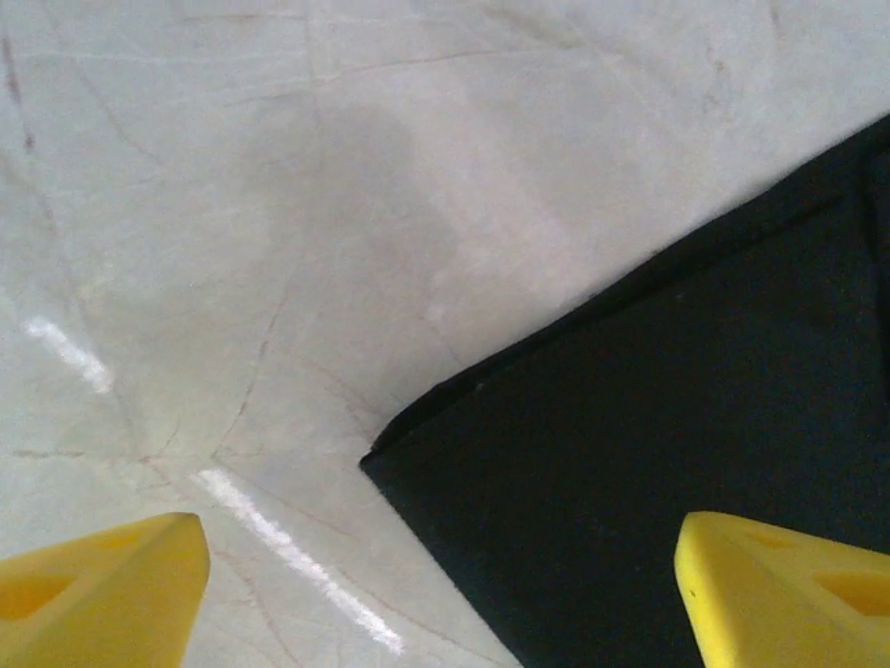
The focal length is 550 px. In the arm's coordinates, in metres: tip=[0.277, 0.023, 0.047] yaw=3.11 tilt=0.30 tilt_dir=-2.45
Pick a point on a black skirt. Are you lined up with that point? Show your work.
Black skirt: pixel (668, 459)
Where the gripper would land: (409, 461)
Offset right in the image ≈ 0.064 m
Offset up in the image ≈ -0.006 m
Image right, in the arm's axes = (cos(yaw), sin(yaw)) = (cos(3.11), sin(3.11)) = (-1.000, 0.032)
Image up, in the arm's axes = (-sin(yaw), cos(yaw)) = (-0.032, -1.000)
Move = offset right * image right + offset up * image up = 0.064 * (-1.000, 0.032) + (-0.006) * (-0.032, -1.000) = (-0.064, 0.008) m
New position = tip + move = (0.277, 0.023) + (-0.064, 0.008) = (0.213, 0.031) m
Length of the move = sqrt((-0.064)^2 + 0.008^2) = 0.064 m
Lined up (within 0.02 m)? 0.064 >= 0.02, so no
